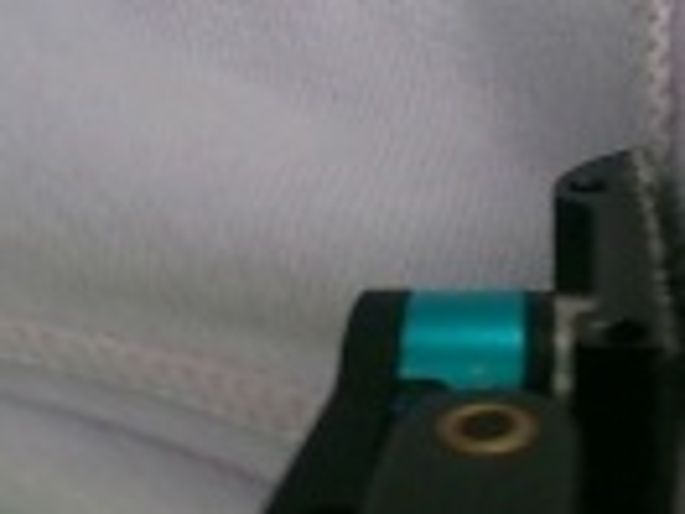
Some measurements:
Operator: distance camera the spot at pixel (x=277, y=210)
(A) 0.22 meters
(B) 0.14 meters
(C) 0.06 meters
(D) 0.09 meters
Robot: (B) 0.14 meters
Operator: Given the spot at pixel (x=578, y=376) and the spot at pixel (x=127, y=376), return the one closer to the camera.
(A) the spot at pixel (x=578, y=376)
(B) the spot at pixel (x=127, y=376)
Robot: (A) the spot at pixel (x=578, y=376)
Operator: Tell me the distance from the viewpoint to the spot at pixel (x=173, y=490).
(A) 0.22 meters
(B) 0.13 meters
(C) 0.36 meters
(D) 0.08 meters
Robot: (B) 0.13 meters
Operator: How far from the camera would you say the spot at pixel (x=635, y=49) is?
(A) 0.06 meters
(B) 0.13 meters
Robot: (B) 0.13 meters
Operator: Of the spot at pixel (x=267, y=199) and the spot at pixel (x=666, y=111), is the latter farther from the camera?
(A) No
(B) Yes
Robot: (A) No
